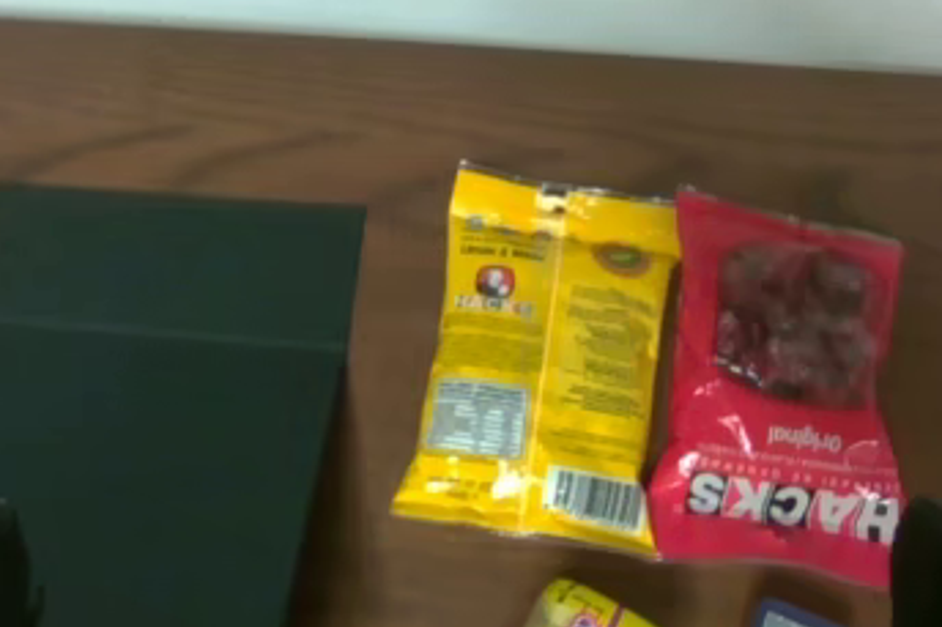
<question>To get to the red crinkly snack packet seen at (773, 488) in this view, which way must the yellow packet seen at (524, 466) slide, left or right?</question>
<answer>right</answer>
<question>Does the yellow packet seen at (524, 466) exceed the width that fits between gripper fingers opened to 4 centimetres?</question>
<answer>yes</answer>
